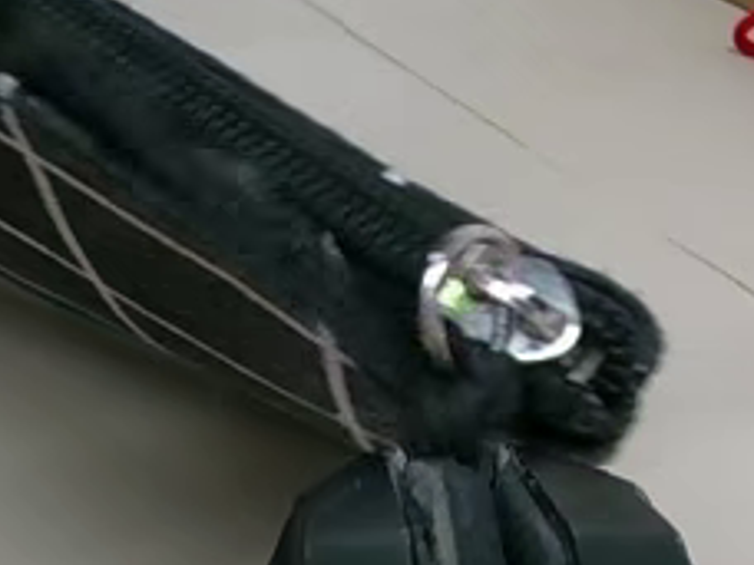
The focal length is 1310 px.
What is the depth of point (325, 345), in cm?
11.7
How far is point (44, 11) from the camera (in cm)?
13.9
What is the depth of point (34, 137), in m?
0.142
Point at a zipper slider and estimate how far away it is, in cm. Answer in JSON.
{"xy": [487, 292], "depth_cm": 10.6}
